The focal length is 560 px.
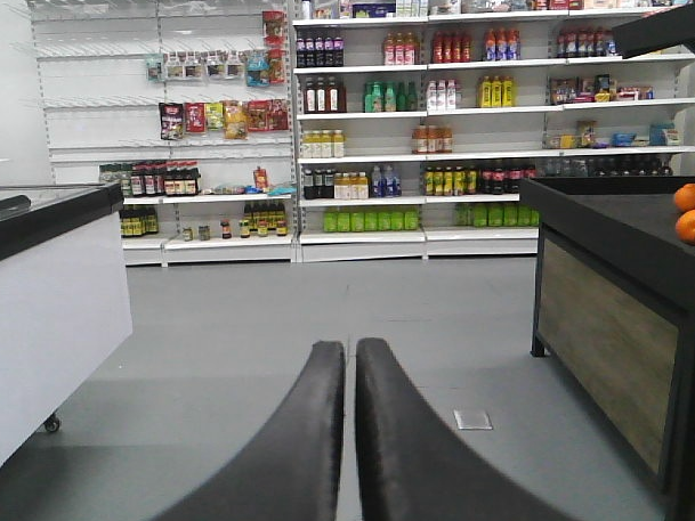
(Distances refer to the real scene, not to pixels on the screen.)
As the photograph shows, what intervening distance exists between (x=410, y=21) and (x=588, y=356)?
101.42 inches

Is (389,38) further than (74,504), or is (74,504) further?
(389,38)

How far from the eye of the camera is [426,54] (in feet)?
12.76

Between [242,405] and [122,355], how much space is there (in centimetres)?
78.2

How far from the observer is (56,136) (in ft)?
13.46

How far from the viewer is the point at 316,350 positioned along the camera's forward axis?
109mm

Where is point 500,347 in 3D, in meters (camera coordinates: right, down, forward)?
(0.663, 0.377, 2.482)

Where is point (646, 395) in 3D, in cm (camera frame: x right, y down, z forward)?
(75.5, 34.0, 145.8)

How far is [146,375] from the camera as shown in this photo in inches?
91.73

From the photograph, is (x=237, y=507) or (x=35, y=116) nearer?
(x=237, y=507)

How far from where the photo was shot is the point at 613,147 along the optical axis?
384.9cm

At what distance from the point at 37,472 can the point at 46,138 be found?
308.8 cm

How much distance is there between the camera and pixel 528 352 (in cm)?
242.1

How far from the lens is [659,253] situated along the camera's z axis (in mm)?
1227

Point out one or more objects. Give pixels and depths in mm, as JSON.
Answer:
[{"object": "grey floor", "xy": [266, 315], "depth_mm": 2955}]

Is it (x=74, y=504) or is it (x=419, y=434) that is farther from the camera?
(x=74, y=504)

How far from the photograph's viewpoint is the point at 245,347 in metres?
2.56

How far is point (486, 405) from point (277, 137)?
2.68 meters
